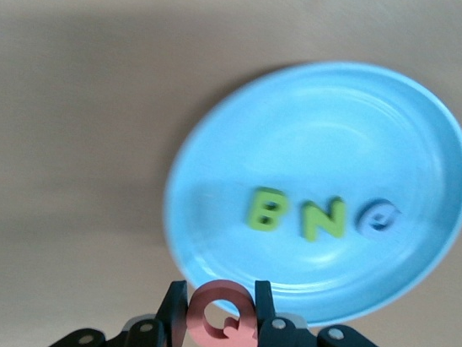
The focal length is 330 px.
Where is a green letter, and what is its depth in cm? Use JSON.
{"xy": [270, 203], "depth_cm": 22.9}
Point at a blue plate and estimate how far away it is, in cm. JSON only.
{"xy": [320, 185], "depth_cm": 22.7}
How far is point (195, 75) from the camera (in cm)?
19.5
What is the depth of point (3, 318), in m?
0.27
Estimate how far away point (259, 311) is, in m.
0.13
